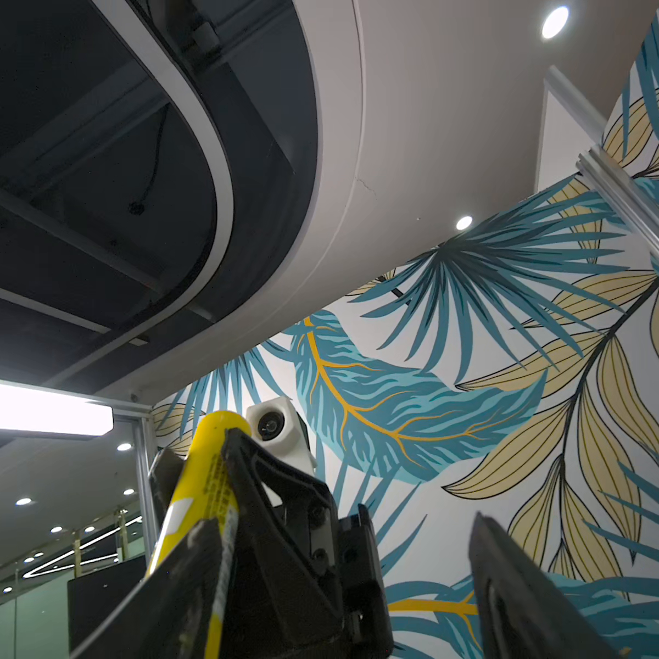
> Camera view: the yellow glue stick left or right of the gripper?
Left.
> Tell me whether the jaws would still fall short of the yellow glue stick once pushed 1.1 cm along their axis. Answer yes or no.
Yes.
